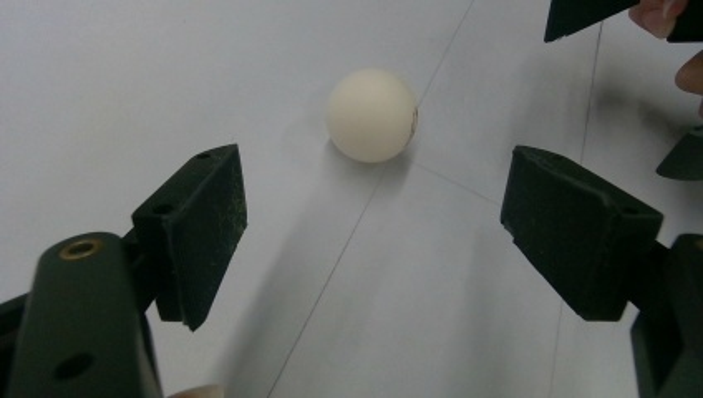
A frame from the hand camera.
Q: Looking at the small white ball @ <370, 115>, how wide is it? A rough figure will do.
A: That'd be about 37 millimeters.
Q: Find the depth of the small white ball @ <370, 115>. A rough figure will do.
A: The small white ball @ <370, 115> sits about 142 millimeters away.
